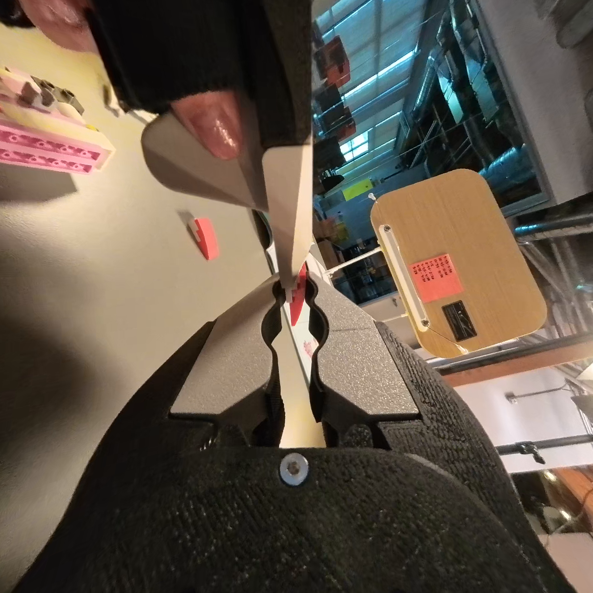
camera range to pixel <165, 421>:
0.063m.
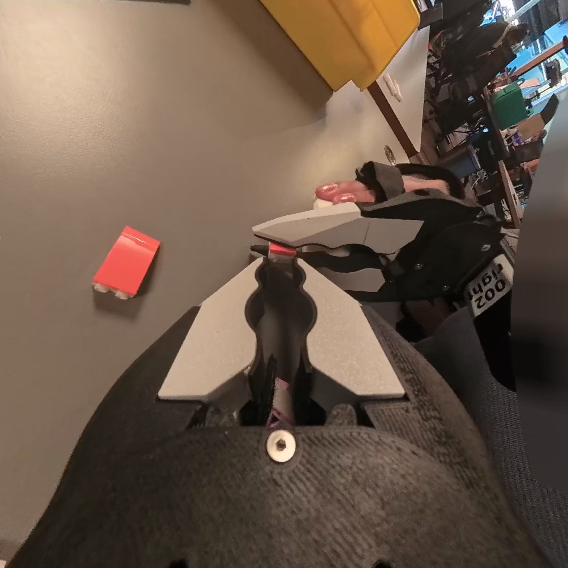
camera range to pixel <319, 18>:
0.240m.
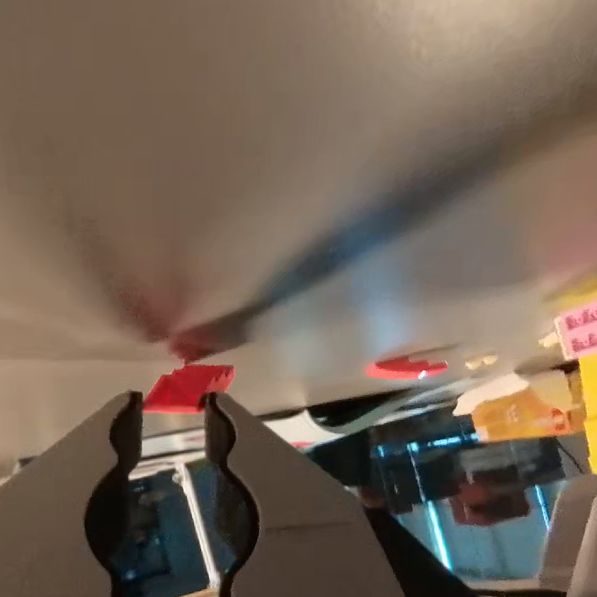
camera range to pixel <139, 494>:
4.486m.
